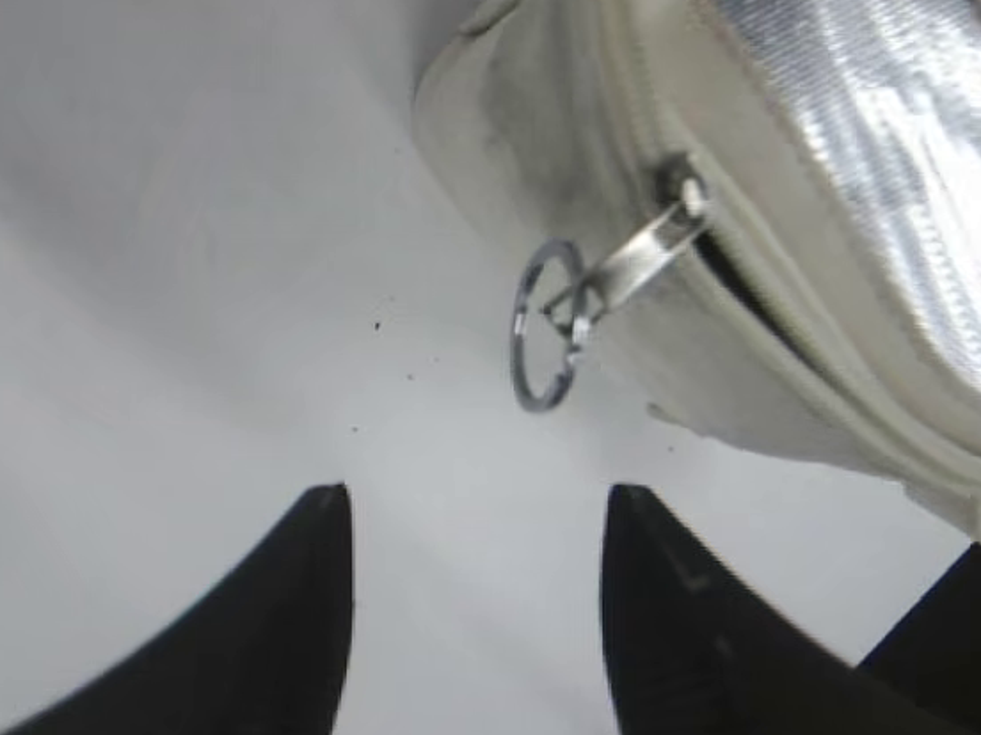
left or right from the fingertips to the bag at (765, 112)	right
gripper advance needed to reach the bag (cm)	3.8
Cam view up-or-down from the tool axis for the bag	up
